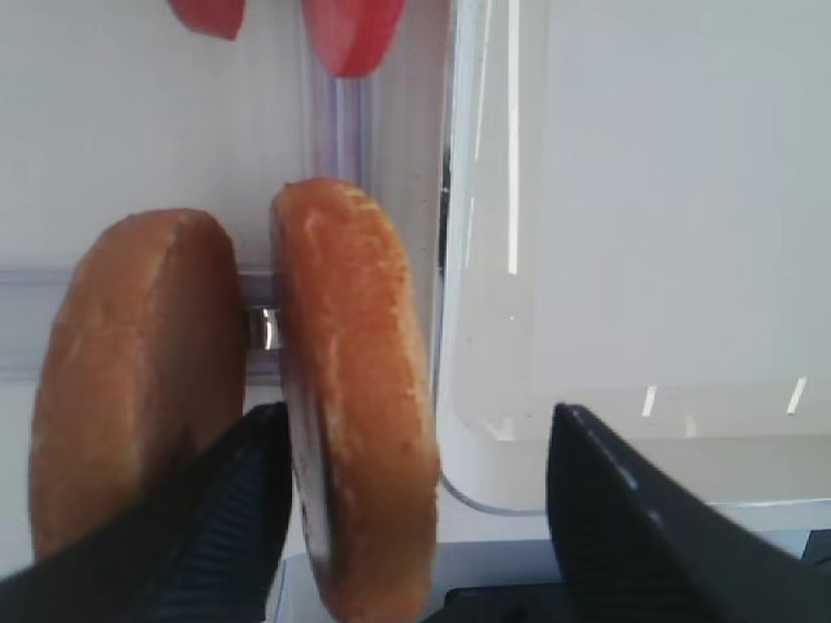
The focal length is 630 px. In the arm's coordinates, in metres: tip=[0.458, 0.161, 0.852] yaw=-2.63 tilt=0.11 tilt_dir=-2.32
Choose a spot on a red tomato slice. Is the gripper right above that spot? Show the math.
Red tomato slice: pixel (205, 22)
Going straight down, the gripper lands at: (422, 429)
Gap right in the picture: about -0.035 m
Gap up in the picture: about 0.072 m
Picture right, in the arm's axes = (cos(yaw), sin(yaw)) = (cos(-2.63), sin(-2.63)) = (-0.872, -0.490)
Picture up, in the arm's axes = (-sin(yaw), cos(yaw)) = (0.490, -0.872)
Move = gap right * picture right + gap up * picture up = -0.035 * (-0.872, -0.490) + 0.072 * (0.490, -0.872) = (0.066, -0.046) m
Target = tip + move = (0.458, 0.161) + (0.066, -0.046) = (0.524, 0.115) m
Length of the move = sqrt(0.066^2 + (-0.046)^2) = 0.080 m
Lined up (within 0.02 m)? 0.080 >= 0.02, so no
